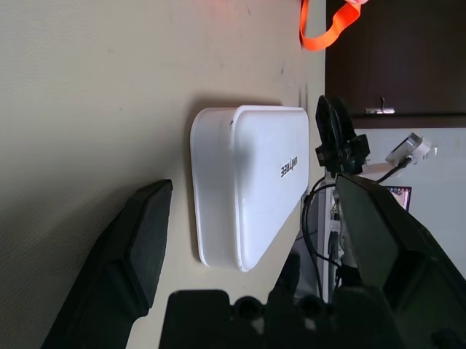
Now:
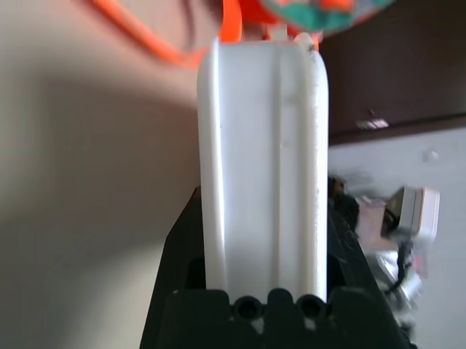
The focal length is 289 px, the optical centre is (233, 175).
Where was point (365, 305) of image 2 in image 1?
on the gripper
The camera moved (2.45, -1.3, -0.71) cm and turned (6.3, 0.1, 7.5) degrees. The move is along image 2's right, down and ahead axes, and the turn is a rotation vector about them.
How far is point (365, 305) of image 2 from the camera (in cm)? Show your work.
Same point in image 1: it moves with the camera, so can't triangulate
Depth by eye ≈ 6.2 cm
